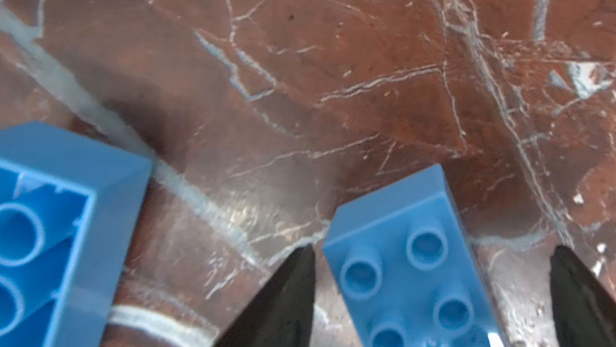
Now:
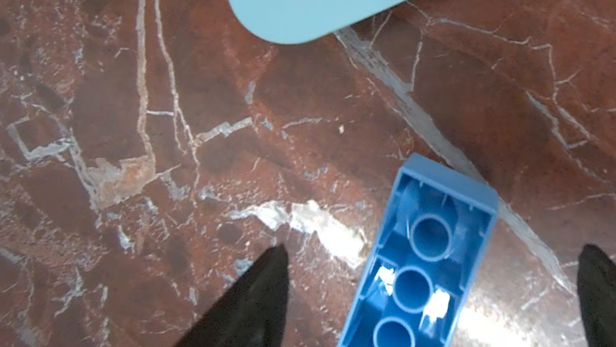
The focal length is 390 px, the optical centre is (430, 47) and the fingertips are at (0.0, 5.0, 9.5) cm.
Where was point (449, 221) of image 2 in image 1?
[37, 210]
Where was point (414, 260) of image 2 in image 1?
out of view
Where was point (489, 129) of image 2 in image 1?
[150, 82]
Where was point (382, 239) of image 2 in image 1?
out of view
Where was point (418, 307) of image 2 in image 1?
[4, 327]
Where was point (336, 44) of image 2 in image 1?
out of view
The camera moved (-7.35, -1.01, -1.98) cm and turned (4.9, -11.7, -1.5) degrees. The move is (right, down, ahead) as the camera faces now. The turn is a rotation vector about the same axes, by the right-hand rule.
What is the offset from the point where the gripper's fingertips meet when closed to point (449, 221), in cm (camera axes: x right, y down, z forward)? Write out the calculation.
Same point in image 1: (37, 210)
Lens distortion: small
With the camera's turn undone = (37, 210) rotated by (-4.9, 11.7, 1.5) degrees = (158, 212)
Disparity in x = 158 − 449 = -291 px
Pixels from centre = 158 − 430 = -272 px
Depth = (focal length × move right − pixels from centre × move ahead) / disparity = (390 × (-7.35) − (-272) × (-1.98)) / (-291) = (-2866.5 − 538.56) / (-291) = -3405.06 / (-291) = 11.7 cm
Right of the camera ≈ 0.6 cm
Down from the camera ≈ 4.9 cm
From the fingertips = (right, down, depth) − fingertips = (0.6, 4.9, 11.7) − (0.0, 5.0, 9.5) = (0.6, -0.1, 2.2) cm
Between the fingers? no
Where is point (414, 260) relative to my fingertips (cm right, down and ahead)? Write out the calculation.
Same point in image 1: out of view, so can't triangulate
Estimated depth ≈ 12.1 cm
Right of the camera ≈ -0.5 cm
Down from the camera ≈ 6.2 cm
From the fingertips = (right, down, depth) − fingertips = (-0.5, 6.2, 12.1) − (0.0, 5.0, 9.5) = (-0.5, 1.2, 2.6) cm
Between the fingers? no
